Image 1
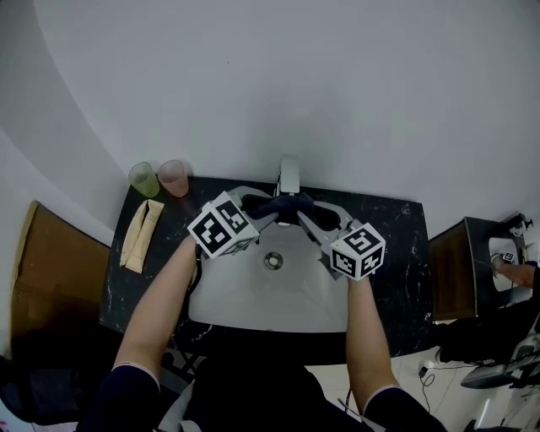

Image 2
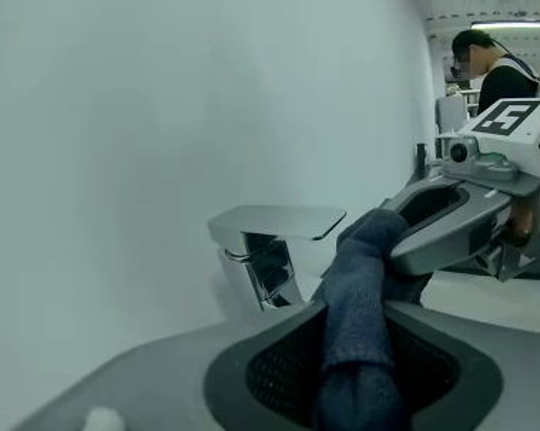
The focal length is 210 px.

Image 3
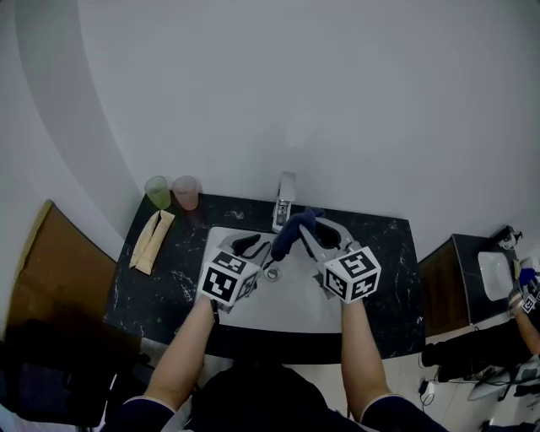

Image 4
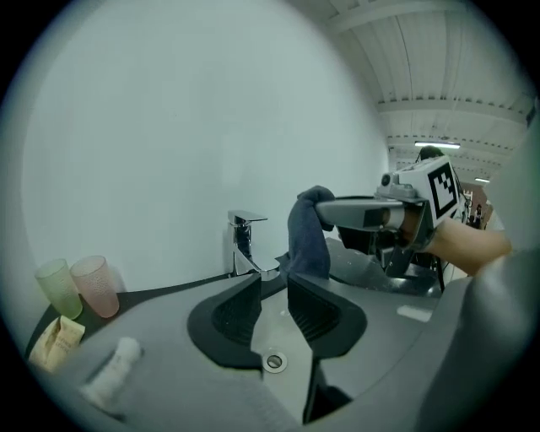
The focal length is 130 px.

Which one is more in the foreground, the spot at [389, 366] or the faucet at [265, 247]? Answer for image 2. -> The spot at [389, 366]
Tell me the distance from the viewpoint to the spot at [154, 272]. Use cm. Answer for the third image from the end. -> 17.8 cm
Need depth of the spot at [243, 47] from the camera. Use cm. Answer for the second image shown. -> 21.4 cm
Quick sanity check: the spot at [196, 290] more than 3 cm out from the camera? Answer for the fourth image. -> Yep
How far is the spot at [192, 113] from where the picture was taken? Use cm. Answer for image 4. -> 20.1 cm
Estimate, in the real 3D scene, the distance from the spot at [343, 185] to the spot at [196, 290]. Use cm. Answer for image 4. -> 82.2 cm
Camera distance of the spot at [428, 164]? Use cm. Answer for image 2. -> 106.1 cm
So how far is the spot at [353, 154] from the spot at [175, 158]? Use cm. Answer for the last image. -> 99.1 cm
